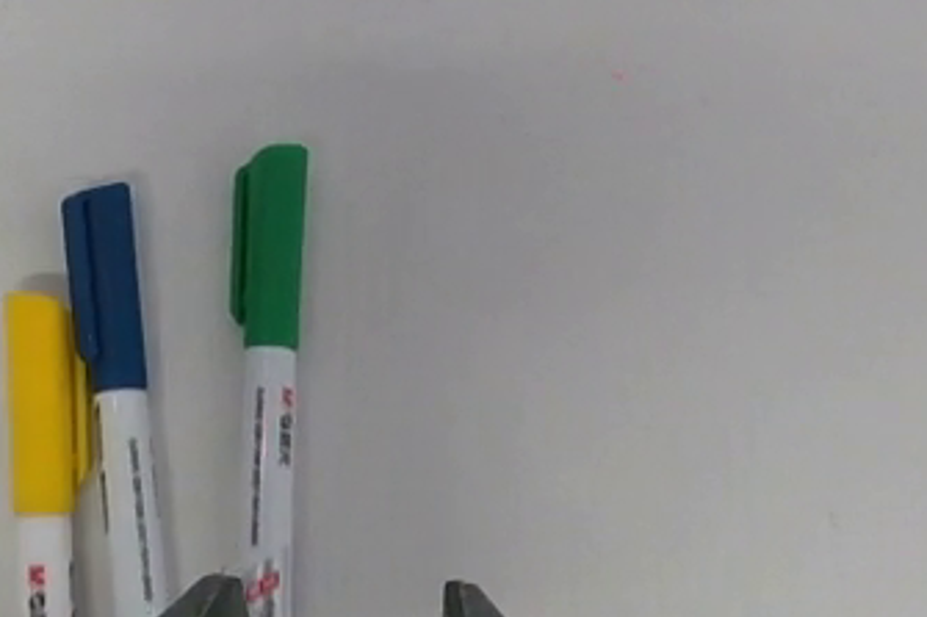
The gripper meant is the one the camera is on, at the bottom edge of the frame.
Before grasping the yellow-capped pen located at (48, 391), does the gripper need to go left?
yes
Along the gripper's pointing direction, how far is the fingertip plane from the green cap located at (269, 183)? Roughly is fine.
~102 mm
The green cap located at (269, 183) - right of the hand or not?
no
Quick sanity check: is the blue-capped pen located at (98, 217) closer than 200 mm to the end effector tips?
yes
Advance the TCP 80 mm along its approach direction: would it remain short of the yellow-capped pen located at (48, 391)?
no
